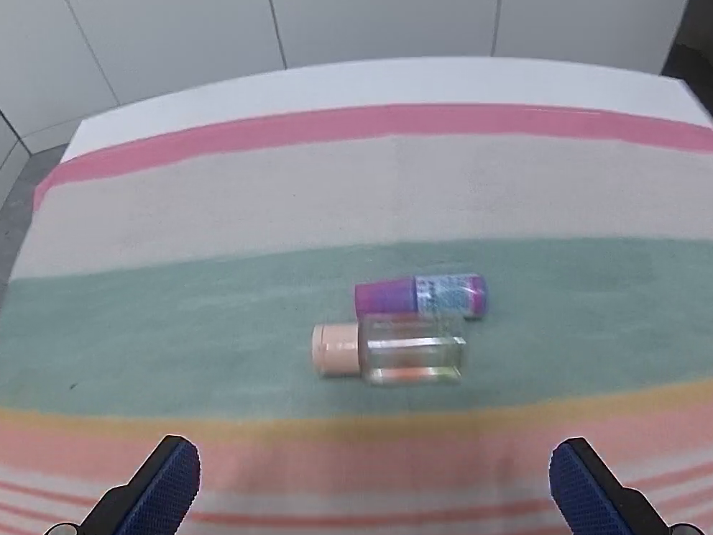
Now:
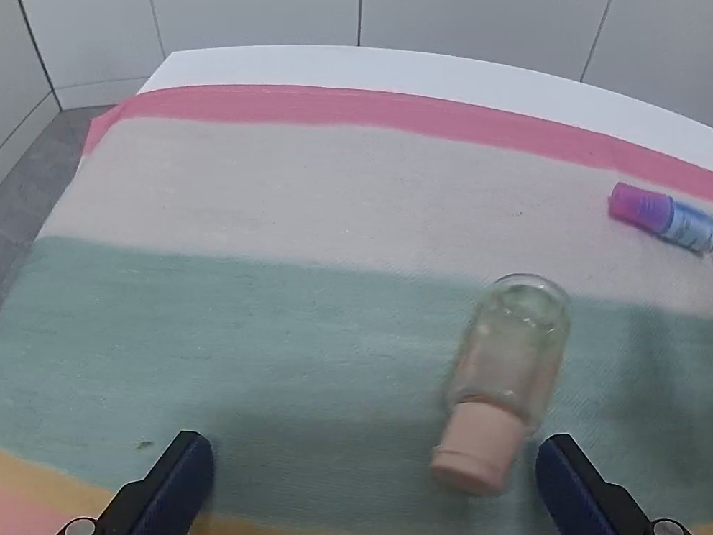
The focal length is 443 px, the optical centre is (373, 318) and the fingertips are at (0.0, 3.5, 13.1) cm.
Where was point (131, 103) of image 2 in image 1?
[58, 171]
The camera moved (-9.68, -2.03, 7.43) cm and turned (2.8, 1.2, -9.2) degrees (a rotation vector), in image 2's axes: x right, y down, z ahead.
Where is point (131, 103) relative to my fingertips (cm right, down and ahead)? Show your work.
Match in image 1: (58, 171)
Lens distortion: too large to triangulate
Depth by eye ≈ 19.9 cm
Right of the camera ≈ -13.5 cm
Down from the camera ≈ -12.0 cm
From the fingertips = (right, down, depth) − fingertips = (-13.5, -12.0, 19.9) − (0.0, 3.5, 13.1) = (-13.5, -15.5, 6.8) cm
Is that point where the fingertips would close? no
